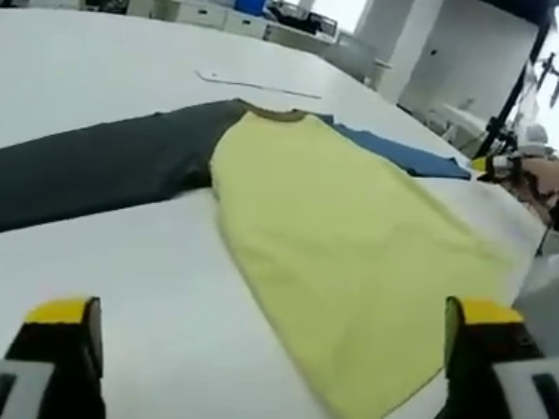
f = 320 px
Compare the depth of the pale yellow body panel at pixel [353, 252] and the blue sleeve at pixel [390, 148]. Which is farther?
the blue sleeve

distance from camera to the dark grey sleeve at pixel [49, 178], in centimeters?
around 20.2 centimeters

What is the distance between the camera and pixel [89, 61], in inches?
around 16.0 inches

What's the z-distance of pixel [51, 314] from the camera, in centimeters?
around 8.1 centimeters

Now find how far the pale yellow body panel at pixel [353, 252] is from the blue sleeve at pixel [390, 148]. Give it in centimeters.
around 35.1 centimeters

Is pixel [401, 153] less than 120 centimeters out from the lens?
yes

